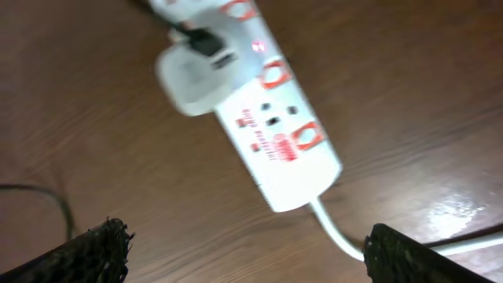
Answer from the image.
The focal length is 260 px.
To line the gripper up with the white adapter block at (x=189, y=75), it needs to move 4.1 cm left.
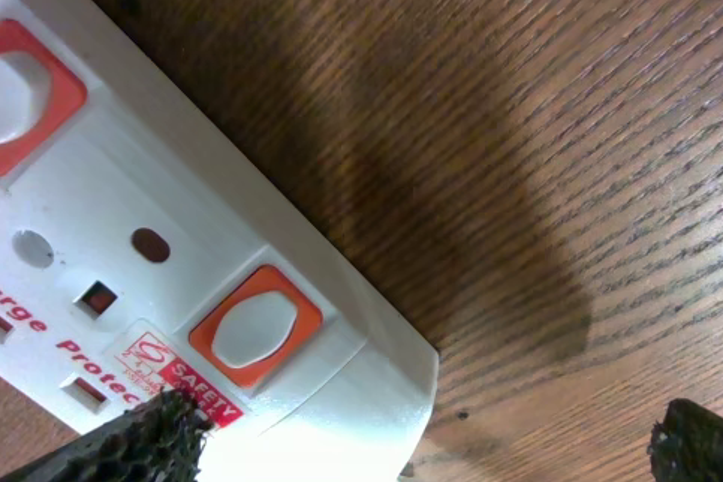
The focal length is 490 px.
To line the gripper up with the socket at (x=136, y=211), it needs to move 5.0 cm left.
